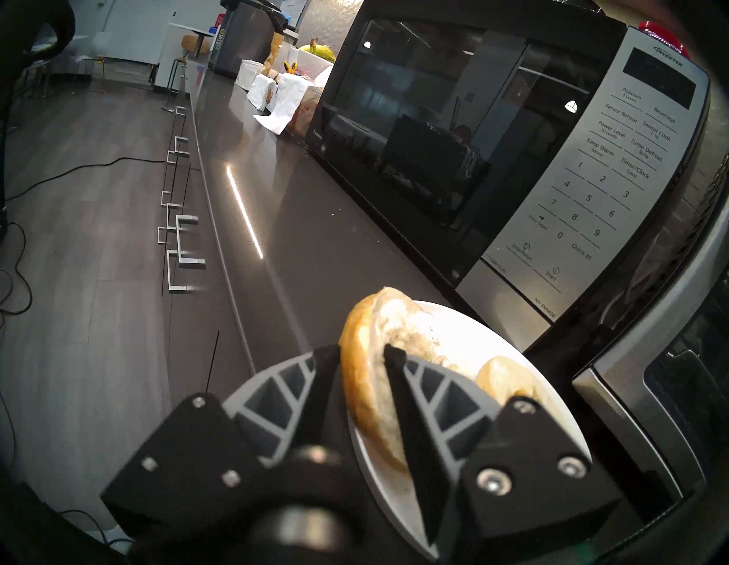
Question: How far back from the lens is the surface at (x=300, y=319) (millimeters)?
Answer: Roughly 173 mm.

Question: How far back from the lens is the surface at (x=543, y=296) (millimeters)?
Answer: Roughly 209 mm.

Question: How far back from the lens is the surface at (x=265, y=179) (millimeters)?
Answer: Roughly 327 mm.

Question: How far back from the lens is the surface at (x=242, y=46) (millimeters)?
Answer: Roughly 976 mm.

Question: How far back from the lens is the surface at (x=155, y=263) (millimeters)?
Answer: Roughly 1244 mm.

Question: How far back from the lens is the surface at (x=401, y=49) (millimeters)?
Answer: Roughly 329 mm.

